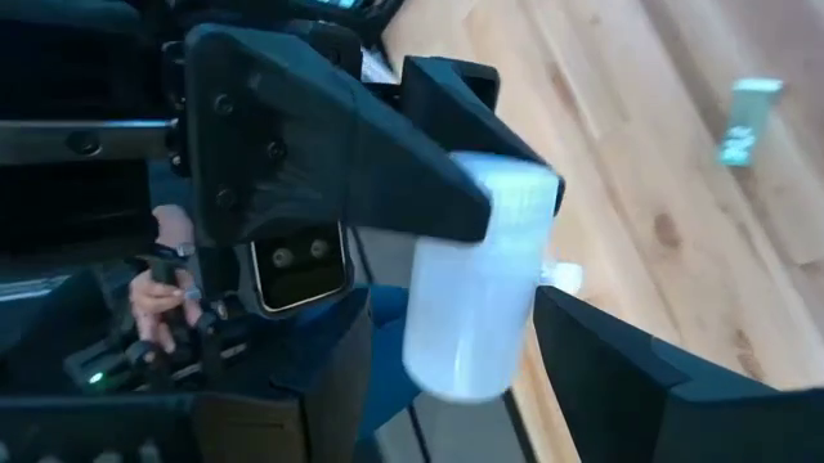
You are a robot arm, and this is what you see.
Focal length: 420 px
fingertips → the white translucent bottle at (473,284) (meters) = 0.007
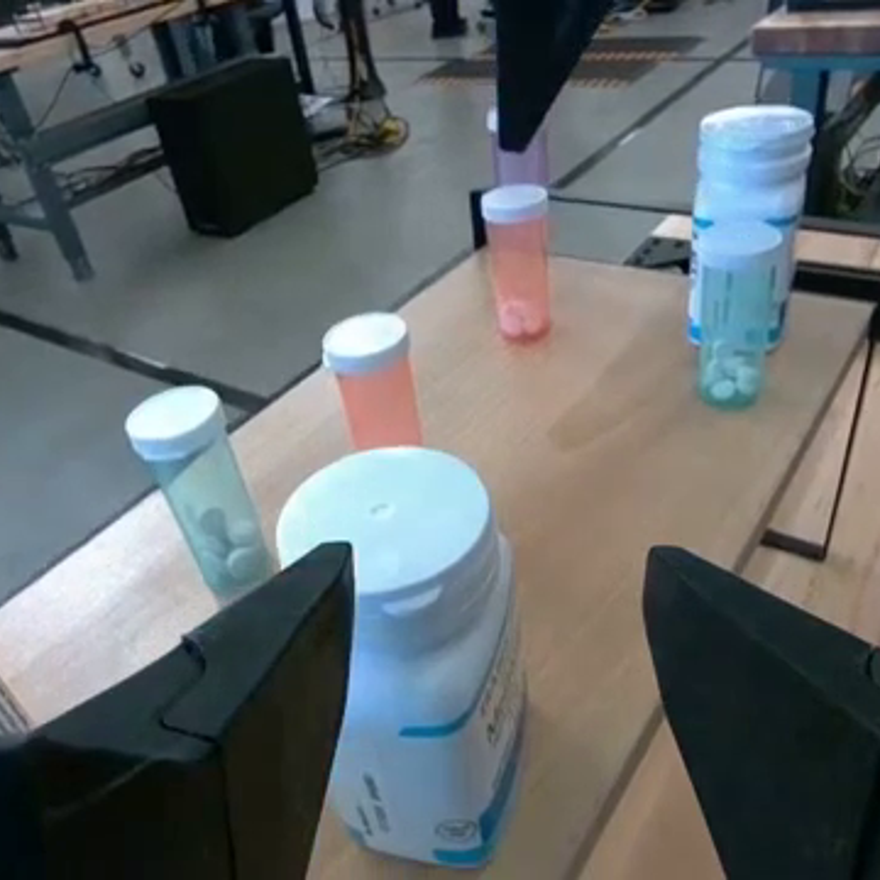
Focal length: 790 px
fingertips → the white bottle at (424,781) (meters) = 0.059
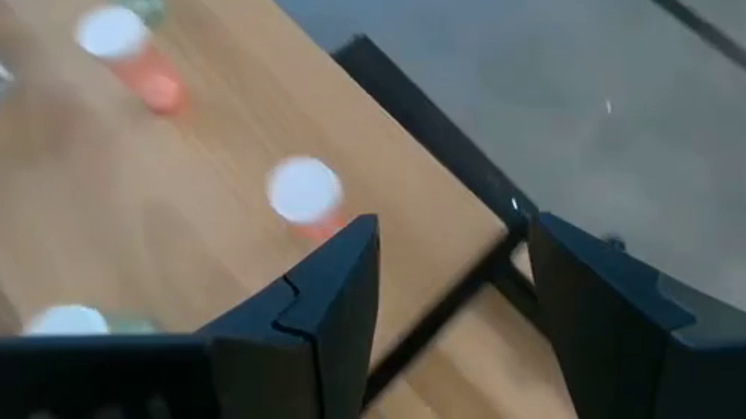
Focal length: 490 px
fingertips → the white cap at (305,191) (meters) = 0.098
